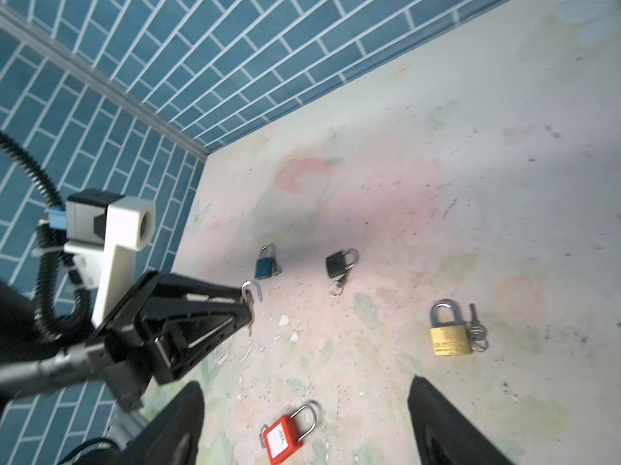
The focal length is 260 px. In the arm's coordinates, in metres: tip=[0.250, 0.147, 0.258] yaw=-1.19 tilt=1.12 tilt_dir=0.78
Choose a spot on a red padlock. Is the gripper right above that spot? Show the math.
Red padlock: pixel (283, 437)
Spot straight below the gripper: (453, 397)
Gap right in the image ~ -0.210 m
Gap up in the image ~ -0.040 m
Image right, in the arm's axes = (cos(yaw), sin(yaw)) = (cos(-1.19), sin(-1.19)) = (0.372, -0.928)
Image up, in the arm's axes = (-sin(yaw), cos(yaw)) = (0.928, 0.372)
Move = gap right * image right + gap up * image up = -0.210 * (0.372, -0.928) + (-0.040) * (0.928, 0.372) = (-0.115, 0.180) m
Goal = tip + move = (0.250, 0.147) + (-0.115, 0.180) = (0.135, 0.327) m
Length of the move = sqrt((-0.115)**2 + 0.180**2) = 0.214 m
Lined up (within 0.02 m)? 0.214 >= 0.02, so no
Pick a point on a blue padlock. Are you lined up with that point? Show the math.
Blue padlock: pixel (264, 266)
Spot straight below the gripper: (453, 397)
Gap right in the image ~ -0.264 m
Gap up in the image ~ 0.205 m
Image right, in the arm's axes = (cos(yaw), sin(yaw)) = (cos(-1.19), sin(-1.19)) = (0.372, -0.928)
Image up, in the arm's axes = (-sin(yaw), cos(yaw)) = (0.928, 0.372)
Move = gap right * image right + gap up * image up = -0.264 * (0.372, -0.928) + 0.205 * (0.928, 0.372) = (0.092, 0.321) m
Goal = tip + move = (0.250, 0.147) + (0.092, 0.321) = (0.342, 0.468) m
Length of the move = sqrt(0.092**2 + 0.321**2) = 0.334 m
Lined up (within 0.02 m)? 0.334 >= 0.02, so no
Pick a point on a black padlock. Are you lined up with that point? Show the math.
Black padlock: pixel (339, 264)
Spot straight below the gripper: (453, 397)
Gap right in the image ~ -0.107 m
Gap up in the image ~ 0.163 m
Image right, in the arm's axes = (cos(yaw), sin(yaw)) = (cos(-1.19), sin(-1.19)) = (0.372, -0.928)
Image up, in the arm's axes = (-sin(yaw), cos(yaw)) = (0.928, 0.372)
Move = gap right * image right + gap up * image up = -0.107 * (0.372, -0.928) + 0.163 * (0.928, 0.372) = (0.111, 0.160) m
Goal = tip + move = (0.250, 0.147) + (0.111, 0.160) = (0.361, 0.307) m
Length of the move = sqrt(0.111**2 + 0.160**2) = 0.195 m
Lined up (within 0.02 m)? 0.195 >= 0.02, so no
